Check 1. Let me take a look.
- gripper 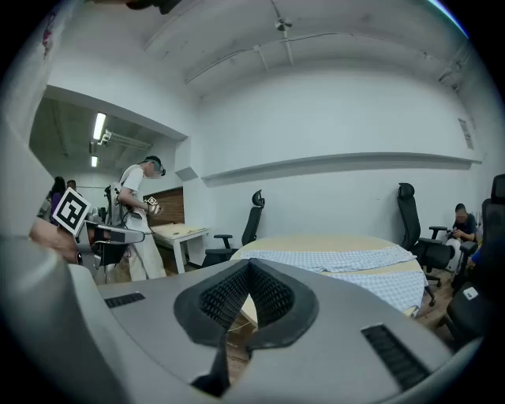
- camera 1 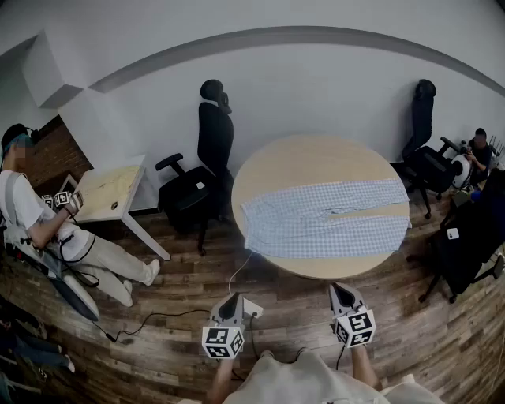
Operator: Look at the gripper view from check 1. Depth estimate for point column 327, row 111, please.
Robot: It's roughly 105.7 cm from the lens.
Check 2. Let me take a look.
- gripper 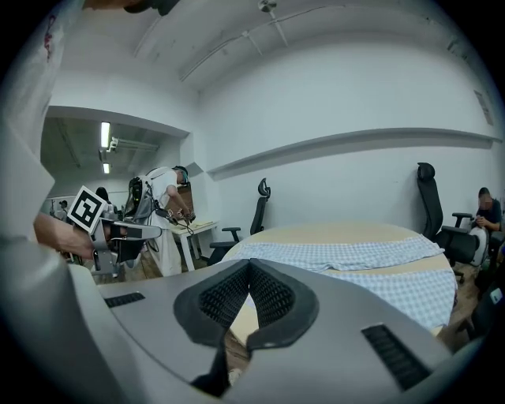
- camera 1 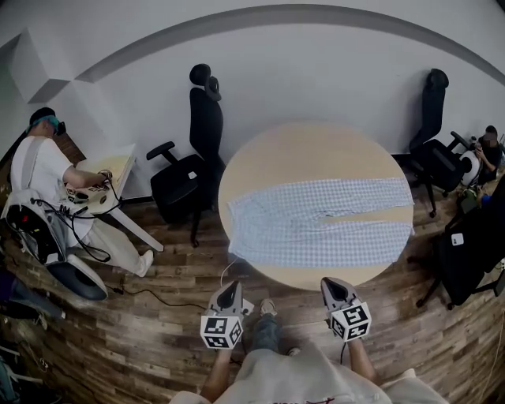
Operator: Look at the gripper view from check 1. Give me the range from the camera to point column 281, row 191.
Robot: That's 140.0 cm.
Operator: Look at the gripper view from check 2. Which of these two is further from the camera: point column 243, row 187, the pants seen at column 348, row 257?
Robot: Point column 243, row 187, I'd say.
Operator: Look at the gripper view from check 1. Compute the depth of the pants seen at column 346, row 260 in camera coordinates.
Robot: It's about 43.3 cm away.
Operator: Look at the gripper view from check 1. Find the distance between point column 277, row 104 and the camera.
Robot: Close to 128.4 cm.
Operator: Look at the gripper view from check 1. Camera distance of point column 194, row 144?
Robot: 164.3 cm.
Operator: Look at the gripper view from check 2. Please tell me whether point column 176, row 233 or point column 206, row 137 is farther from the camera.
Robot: point column 206, row 137
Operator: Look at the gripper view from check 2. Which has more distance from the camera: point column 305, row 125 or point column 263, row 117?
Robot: Point column 263, row 117 is farther.
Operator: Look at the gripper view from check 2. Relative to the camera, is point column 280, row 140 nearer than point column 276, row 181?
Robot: yes
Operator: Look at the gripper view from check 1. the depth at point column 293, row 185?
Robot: The depth is 134.9 cm.
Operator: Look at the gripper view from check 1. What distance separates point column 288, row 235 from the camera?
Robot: Approximately 97.4 cm.
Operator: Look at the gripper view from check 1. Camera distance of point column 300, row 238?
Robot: About 85.6 cm from the camera.
